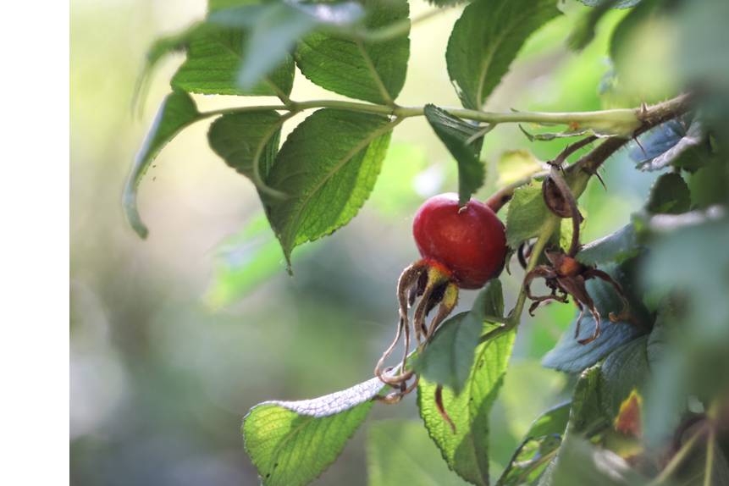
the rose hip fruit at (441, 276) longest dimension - 4.6 cm.
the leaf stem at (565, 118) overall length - 9.7 cm.
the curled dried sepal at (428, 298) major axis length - 3.1 cm.
